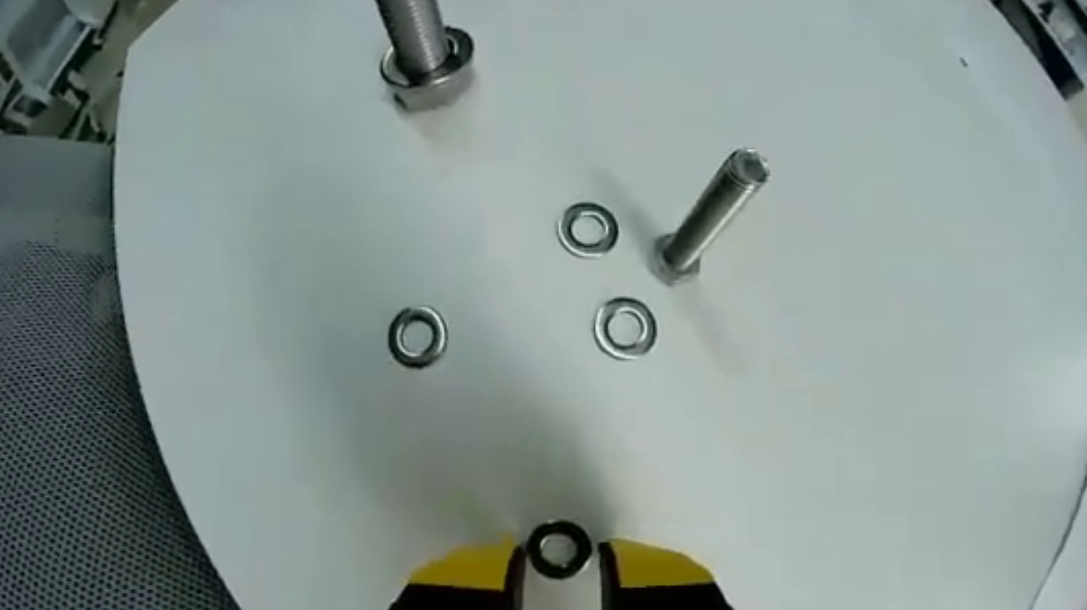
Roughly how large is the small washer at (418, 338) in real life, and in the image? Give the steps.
Physical size ≈ 1.9 cm
Opposite edges: (418, 306), (418, 367)
Size in the image = 367 - 306 = 61 px
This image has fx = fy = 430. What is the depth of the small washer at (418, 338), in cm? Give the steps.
Depth = focal length * physical size / size in the image = 430 * 1.9 / 61 = 13.4 cm
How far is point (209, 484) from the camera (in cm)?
12.5
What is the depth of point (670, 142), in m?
0.141
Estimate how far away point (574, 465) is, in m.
0.126
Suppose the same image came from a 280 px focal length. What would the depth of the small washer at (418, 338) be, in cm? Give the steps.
Depth = focal length * physical size / size in the image = 280 * 1.9 / 61 = 8.7 cm
